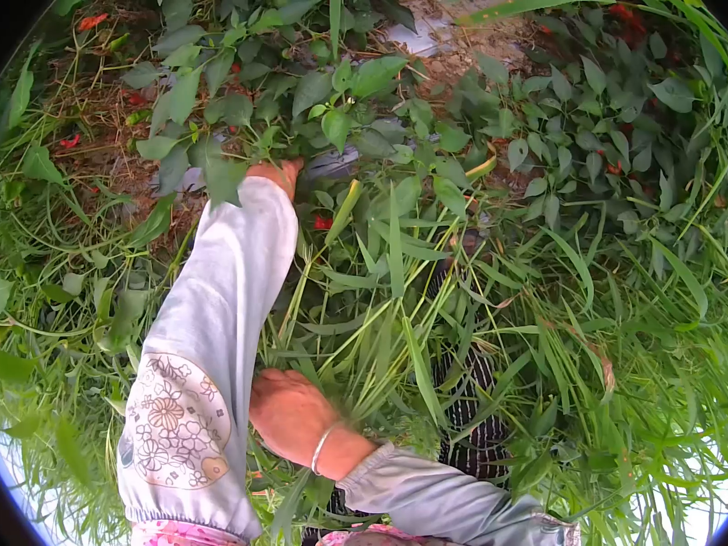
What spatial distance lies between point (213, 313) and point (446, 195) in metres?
0.242

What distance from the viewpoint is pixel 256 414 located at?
0.224m

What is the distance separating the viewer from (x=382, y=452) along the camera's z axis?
220 millimetres

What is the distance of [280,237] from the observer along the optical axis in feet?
1.009

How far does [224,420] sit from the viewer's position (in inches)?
5.88

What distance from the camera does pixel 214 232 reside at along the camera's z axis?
0.247 meters

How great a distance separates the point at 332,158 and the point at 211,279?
31.8 centimetres

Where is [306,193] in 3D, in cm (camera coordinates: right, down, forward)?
(-9.2, -12.6, 42.2)

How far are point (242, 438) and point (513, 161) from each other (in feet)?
1.364

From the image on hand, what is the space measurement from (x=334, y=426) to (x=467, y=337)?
0.756 ft

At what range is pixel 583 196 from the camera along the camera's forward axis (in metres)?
0.350

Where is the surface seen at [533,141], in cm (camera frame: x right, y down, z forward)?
(21.8, -17.2, 28.3)

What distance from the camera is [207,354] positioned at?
167 mm

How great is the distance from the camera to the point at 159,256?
491mm

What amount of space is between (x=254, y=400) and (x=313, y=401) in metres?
0.059

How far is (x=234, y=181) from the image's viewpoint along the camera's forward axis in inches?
9.16

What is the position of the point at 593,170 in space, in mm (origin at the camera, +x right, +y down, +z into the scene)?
(287, -130, 244)

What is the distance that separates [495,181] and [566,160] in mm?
214
